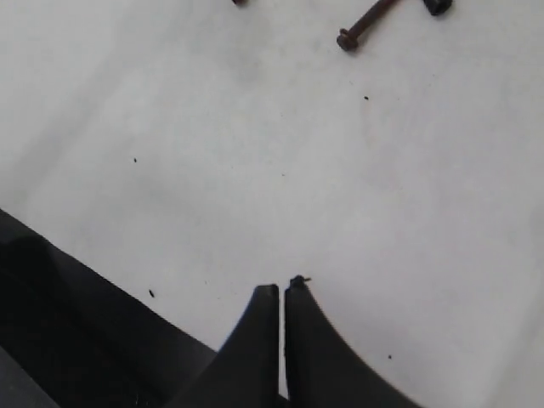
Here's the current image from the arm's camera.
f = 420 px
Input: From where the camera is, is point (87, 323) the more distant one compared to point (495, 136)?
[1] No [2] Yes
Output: [2] Yes
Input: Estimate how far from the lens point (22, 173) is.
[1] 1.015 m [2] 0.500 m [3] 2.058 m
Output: [2] 0.500 m
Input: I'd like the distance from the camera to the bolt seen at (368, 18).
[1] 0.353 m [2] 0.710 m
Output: [1] 0.353 m
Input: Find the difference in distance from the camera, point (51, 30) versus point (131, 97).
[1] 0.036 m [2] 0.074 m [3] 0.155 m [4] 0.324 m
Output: [2] 0.074 m
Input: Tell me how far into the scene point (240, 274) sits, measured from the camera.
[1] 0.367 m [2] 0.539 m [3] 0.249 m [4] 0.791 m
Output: [1] 0.367 m
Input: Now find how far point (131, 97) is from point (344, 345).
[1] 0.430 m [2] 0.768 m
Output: [1] 0.430 m
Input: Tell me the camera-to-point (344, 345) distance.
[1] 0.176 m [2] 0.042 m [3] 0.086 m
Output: [3] 0.086 m
